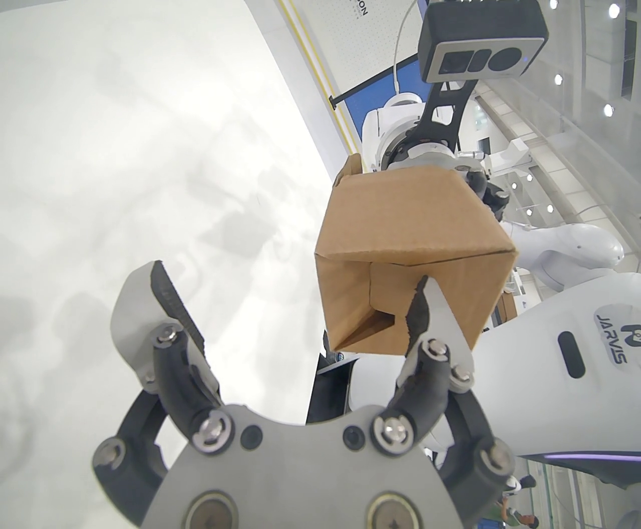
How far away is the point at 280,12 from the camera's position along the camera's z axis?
6.813 feet

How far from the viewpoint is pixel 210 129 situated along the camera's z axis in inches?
13.23

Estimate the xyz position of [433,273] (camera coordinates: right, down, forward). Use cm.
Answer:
(5.8, 0.2, 10.8)

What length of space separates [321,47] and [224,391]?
10.270ft

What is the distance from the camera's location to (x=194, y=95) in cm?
31.7

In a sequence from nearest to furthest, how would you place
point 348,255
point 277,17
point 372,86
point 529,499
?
point 348,255, point 277,17, point 372,86, point 529,499

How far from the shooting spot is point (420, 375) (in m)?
0.073

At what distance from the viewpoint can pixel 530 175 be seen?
4.648 meters

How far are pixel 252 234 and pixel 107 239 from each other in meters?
0.198

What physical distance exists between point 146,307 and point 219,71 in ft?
1.461

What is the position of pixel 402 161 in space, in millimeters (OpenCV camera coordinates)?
(89, -99, 218)

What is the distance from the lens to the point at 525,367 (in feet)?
1.164

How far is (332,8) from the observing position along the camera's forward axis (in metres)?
2.042

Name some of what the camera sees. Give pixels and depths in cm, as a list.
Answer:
- carton (401, 259): 10.1 cm

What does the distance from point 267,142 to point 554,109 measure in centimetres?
656.8

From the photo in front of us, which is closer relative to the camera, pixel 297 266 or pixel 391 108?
pixel 391 108

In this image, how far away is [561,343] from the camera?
12.96 inches

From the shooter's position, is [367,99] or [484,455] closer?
[484,455]
